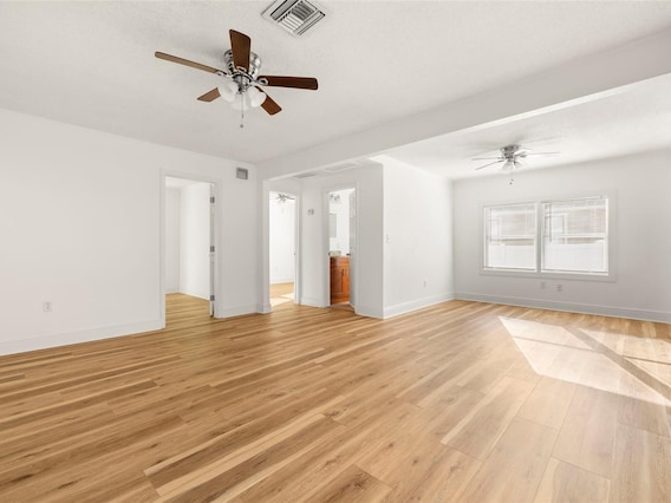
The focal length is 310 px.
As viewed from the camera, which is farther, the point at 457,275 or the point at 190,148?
the point at 457,275

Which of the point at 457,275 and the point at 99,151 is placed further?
the point at 457,275

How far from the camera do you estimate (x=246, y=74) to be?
2.40 meters

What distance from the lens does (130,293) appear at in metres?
4.33

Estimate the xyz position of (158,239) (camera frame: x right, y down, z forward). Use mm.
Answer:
(-2607, -182, 4617)

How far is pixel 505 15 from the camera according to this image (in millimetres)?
2052

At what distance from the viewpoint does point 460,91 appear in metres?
3.01

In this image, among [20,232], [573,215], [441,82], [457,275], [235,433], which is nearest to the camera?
[235,433]

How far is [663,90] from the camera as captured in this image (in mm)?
3019

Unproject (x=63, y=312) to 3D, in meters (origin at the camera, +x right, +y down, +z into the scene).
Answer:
(-3.31, 0.74, 3.80)

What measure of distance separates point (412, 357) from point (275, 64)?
3.08 m

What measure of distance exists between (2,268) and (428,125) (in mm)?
4913

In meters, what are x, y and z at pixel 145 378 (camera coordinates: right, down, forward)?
(-1.71, 1.15, 2.82)

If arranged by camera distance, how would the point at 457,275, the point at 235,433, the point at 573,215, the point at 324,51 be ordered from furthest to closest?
the point at 457,275 → the point at 573,215 → the point at 324,51 → the point at 235,433

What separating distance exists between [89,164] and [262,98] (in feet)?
9.69

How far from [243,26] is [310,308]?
189 inches

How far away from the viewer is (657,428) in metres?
2.06

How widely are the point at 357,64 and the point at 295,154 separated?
101 inches

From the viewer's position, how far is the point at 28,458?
174 cm

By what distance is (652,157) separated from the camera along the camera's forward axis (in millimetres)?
5036

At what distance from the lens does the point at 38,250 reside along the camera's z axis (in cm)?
365

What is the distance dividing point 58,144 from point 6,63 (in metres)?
1.41

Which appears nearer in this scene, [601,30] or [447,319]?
[601,30]
